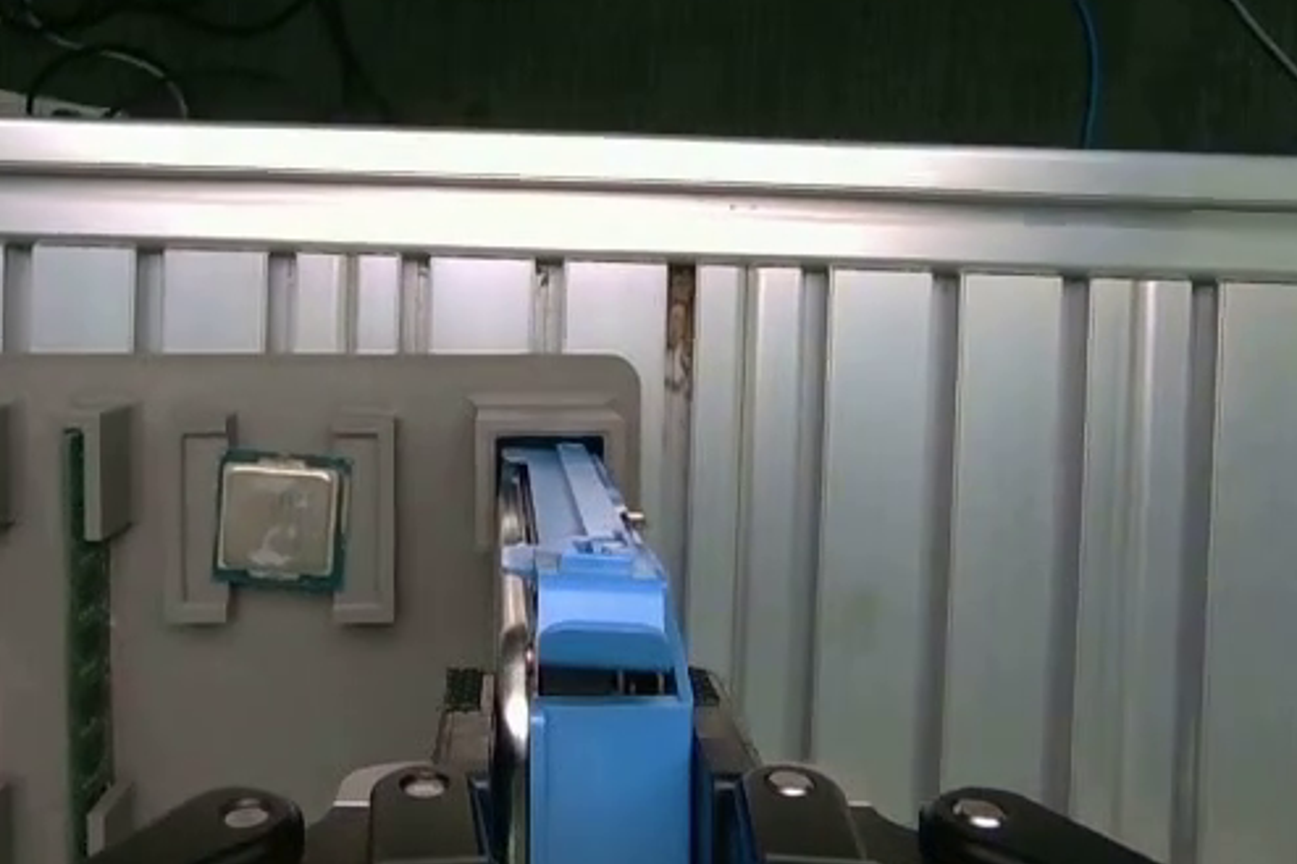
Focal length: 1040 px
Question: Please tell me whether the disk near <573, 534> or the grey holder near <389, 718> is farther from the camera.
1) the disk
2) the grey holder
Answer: 2

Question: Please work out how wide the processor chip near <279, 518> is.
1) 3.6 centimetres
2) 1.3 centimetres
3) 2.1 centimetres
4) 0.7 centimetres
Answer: 1

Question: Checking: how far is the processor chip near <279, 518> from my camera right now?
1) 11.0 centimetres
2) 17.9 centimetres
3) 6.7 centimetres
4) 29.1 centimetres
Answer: 4

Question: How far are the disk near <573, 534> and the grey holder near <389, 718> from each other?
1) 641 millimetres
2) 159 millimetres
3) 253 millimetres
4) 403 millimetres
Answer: 2

